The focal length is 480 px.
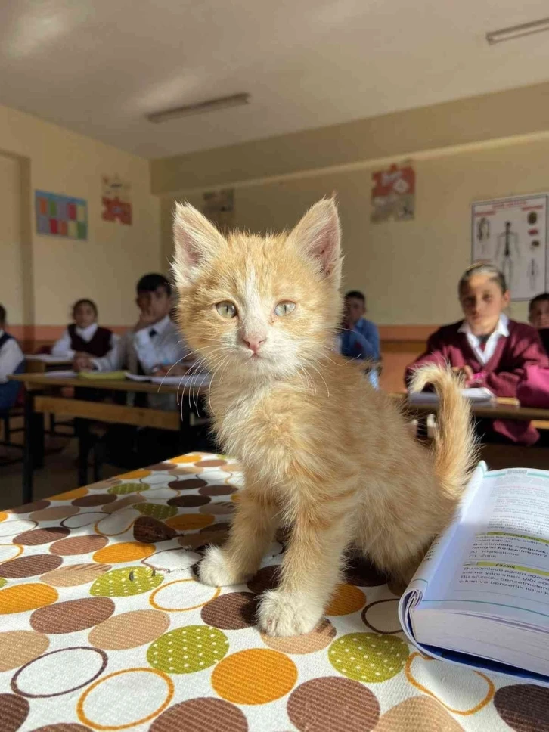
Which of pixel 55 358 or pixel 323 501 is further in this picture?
pixel 55 358

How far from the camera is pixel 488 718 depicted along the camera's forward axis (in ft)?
1.25

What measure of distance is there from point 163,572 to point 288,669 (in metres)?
0.24

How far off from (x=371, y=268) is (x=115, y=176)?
9.08 ft

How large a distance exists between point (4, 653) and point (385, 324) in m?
4.03

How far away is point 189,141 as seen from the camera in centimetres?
461

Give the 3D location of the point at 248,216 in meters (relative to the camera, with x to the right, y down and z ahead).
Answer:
(-0.26, -1.51, 4.81)

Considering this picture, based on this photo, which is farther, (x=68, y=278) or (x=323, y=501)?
(x=68, y=278)

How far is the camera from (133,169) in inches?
198

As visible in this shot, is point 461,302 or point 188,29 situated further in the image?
point 188,29

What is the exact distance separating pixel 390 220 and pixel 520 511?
12.8 feet

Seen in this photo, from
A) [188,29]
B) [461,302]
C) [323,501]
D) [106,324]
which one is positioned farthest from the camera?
[106,324]

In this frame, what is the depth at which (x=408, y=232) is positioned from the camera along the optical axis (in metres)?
4.07

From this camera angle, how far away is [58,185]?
14.2 feet

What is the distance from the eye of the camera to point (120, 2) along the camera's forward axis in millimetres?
2551

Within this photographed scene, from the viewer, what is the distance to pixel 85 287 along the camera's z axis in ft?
15.2

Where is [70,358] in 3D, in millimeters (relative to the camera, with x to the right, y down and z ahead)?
(-1425, -50, 3328)

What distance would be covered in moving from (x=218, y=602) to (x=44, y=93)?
13.8 feet

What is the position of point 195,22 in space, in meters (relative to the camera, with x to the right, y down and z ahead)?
(-0.45, -1.95, 2.71)

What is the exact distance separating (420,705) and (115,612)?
0.32 m

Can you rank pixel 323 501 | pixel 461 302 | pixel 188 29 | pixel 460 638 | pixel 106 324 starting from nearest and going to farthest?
pixel 460 638 < pixel 323 501 < pixel 461 302 < pixel 188 29 < pixel 106 324

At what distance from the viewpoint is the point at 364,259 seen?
4266mm

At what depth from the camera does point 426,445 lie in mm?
796
